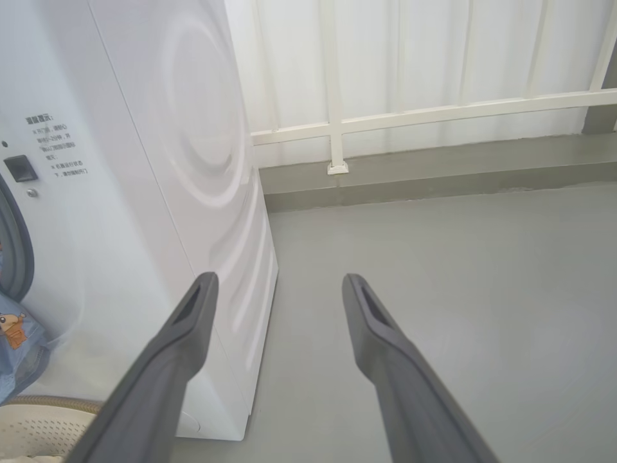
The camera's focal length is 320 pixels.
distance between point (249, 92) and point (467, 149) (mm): 820
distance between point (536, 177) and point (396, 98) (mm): 505
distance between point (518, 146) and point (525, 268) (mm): 644
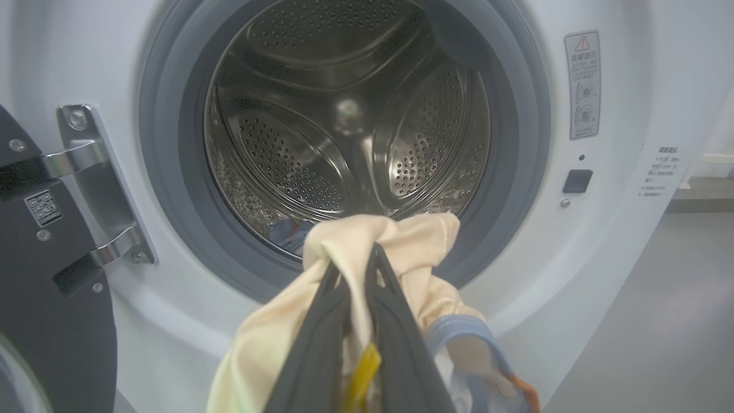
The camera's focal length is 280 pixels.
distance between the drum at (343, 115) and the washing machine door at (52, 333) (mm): 508
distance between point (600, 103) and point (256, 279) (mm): 358
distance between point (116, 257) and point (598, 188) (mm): 435
